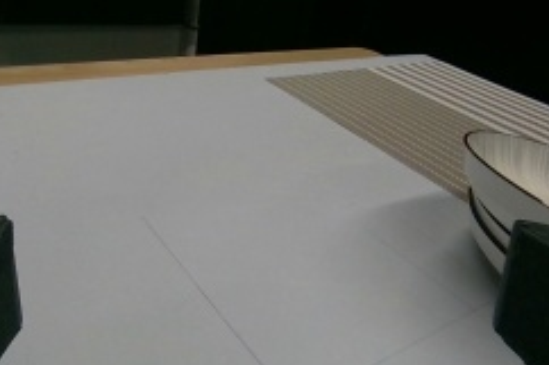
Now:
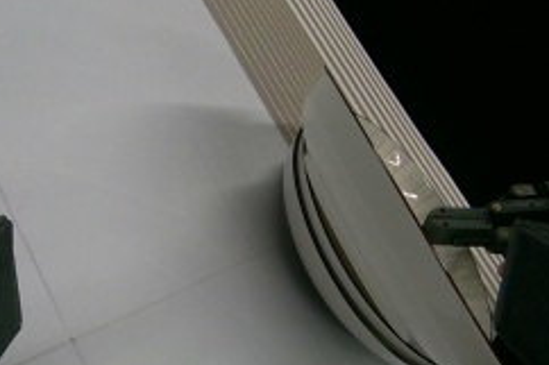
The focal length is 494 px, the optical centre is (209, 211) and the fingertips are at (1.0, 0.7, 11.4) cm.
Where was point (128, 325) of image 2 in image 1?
out of view
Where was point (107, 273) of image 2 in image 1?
[316, 349]
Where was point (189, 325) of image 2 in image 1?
out of view
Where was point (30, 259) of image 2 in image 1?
[245, 349]
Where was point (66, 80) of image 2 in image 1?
[246, 218]
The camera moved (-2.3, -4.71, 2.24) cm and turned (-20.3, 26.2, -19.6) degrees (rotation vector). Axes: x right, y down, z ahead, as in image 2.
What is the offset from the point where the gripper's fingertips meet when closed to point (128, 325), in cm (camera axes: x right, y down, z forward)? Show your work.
Match in image 1: out of view, so can't triangulate
Depth ≈ 19.1 cm
Right of the camera = (x - centre x) × depth / focal length = (128 - 209) × 19.1 / 494 = -3.1 cm
Down from the camera = (y - centre y) × depth / focal length = (325 - 211) × 19.1 / 494 = 4.4 cm
Offset = (right, down, depth) - fingertips = (-3.1, 4.4, 19.1) - (1.0, 0.7, 11.4) = (-4.1, 3.7, 7.7) cm
Would the fingertips close on that exact spot? no
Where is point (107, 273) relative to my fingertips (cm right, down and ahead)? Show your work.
Match in image 1: (316, 349)
Lens distortion: small
Corrected for the turn = (316, 349) rotated by (20.3, -26.2, 19.6) degrees = (66, 160)
Parallax in y = 160 - 273 = -113 px
Pixels from centre = 160 - 211 = -51 px
Depth = (focal length × move down - pixels from centre × move ahead) / parallax = (494 × (-4.71) - (-51) × 2.24) / (-113) = (-2326.74 - (-114.24)) / (-113) = -2212.5 / (-113) = 19.6 cm
Right of the camera = (x - centre x) × depth / focal length = (107 - 209) × 19.6 / 494 = -4.0 cm
Down from the camera = (y - centre y) × depth / focal length = (273 - 211) × 19.6 / 494 = 2.5 cm
Offset = (right, down, depth) - fingertips = (-4.0, 2.5, 19.6) - (1.0, 0.7, 11.4) = (-5.0, 1.8, 8.2) cm
Would the fingertips close on that exact spot? no
